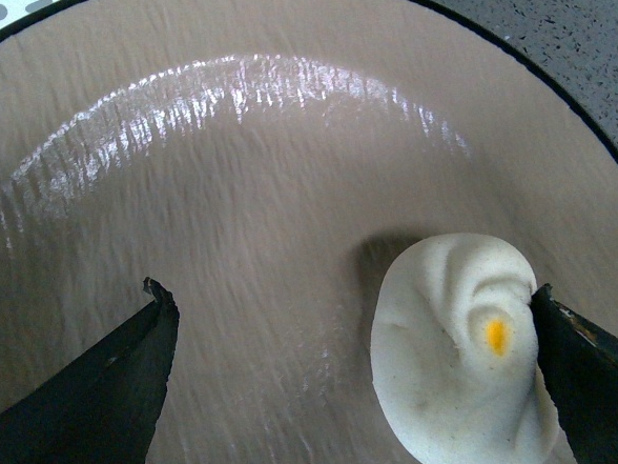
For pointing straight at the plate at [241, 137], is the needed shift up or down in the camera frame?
up
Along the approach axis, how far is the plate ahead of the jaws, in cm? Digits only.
5.7
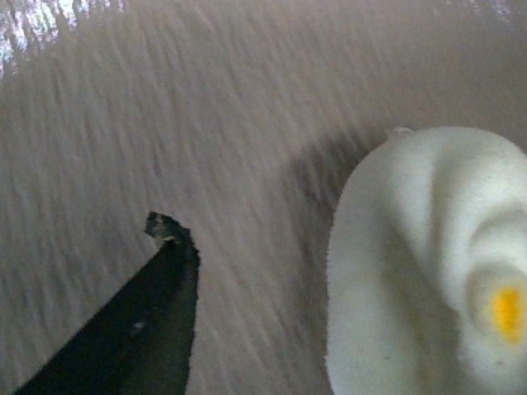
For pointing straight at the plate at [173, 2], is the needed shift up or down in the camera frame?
up
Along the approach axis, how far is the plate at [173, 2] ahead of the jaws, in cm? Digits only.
6.3
